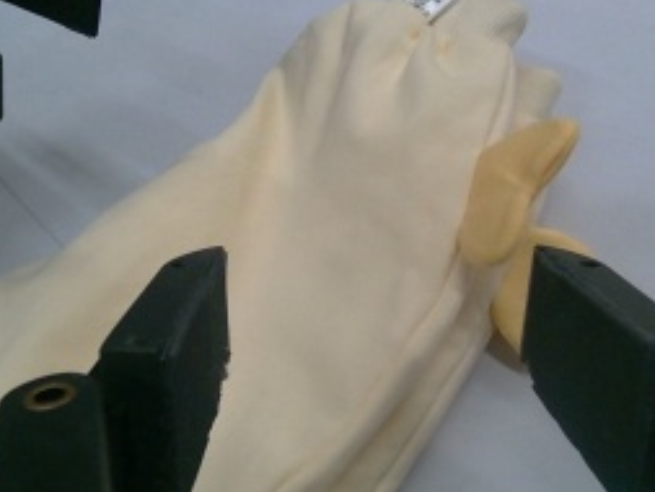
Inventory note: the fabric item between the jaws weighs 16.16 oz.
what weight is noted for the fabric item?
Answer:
16.16 oz
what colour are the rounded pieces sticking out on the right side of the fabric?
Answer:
They're a yellowish tan.
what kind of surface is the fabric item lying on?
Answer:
It's lying on a plain, pale grey-blue surface.
Report the point-to-point distance between the spot at pixel [410, 340] and the spot at pixel [247, 381]. [cm] Number only.
Answer:
5.5
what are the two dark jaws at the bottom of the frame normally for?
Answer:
They're gripper jaws, used for grasping and holding objects.
